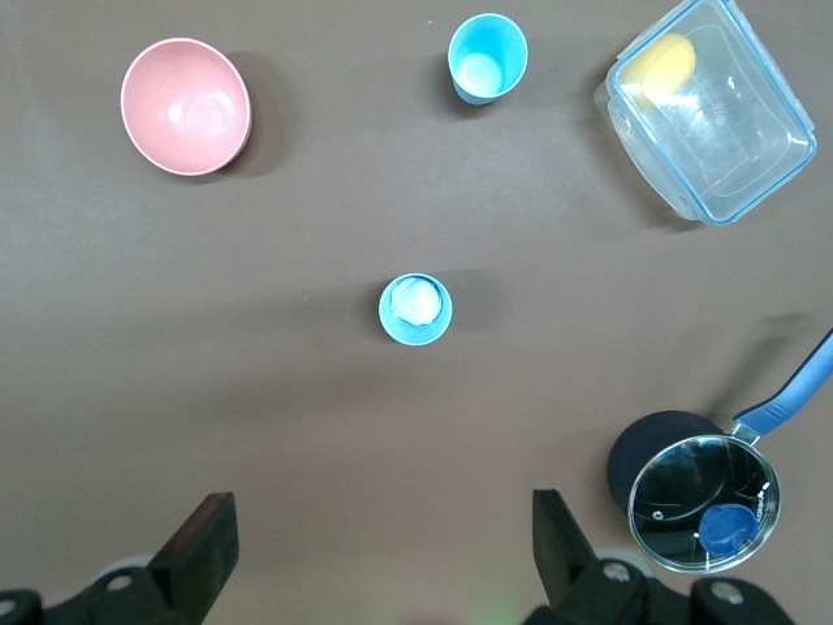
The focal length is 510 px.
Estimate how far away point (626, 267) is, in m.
0.595
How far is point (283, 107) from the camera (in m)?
0.565
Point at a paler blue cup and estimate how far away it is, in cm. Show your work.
Position in the image: (487, 48)
Endpoints: (451, 74), (525, 37)
Span in pixels = √((525 − 451)² + (74 − 37)²) = 83 px
Actual span ≈ 8.4 cm
Depth = focal length × actual span ÷ span in pixels = 510 × 8.4 ÷ 83 = 51.6 cm
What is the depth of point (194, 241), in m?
0.595
